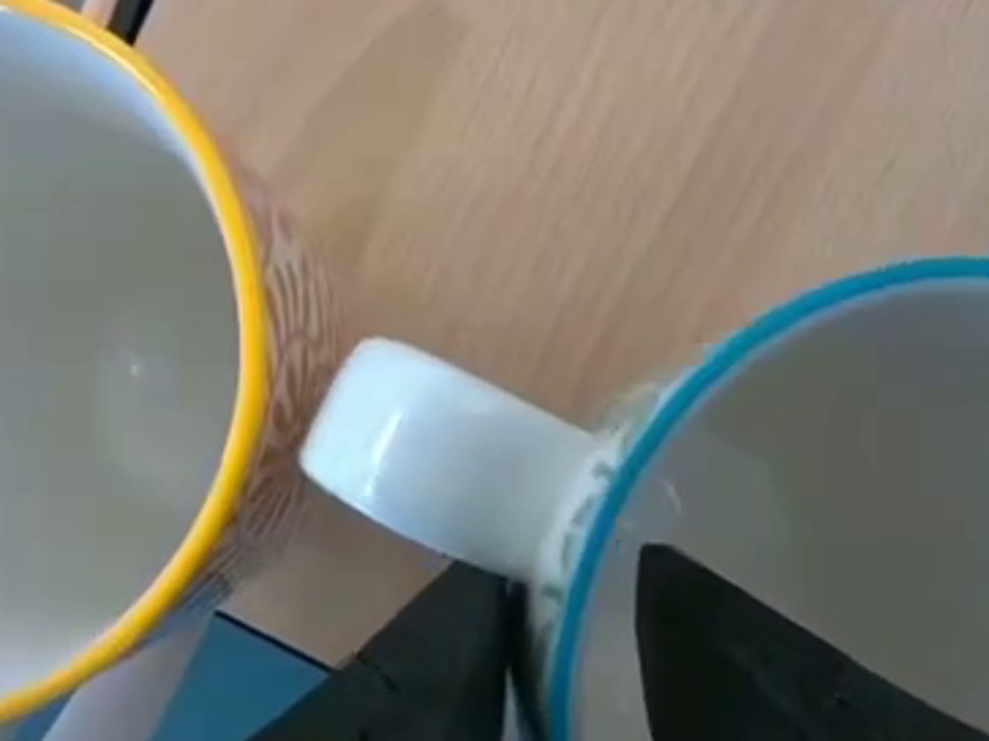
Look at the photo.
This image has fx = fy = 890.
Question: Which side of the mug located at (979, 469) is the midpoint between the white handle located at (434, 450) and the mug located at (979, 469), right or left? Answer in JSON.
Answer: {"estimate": "left"}

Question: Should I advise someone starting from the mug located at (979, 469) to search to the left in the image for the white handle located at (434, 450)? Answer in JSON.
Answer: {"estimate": "yes"}

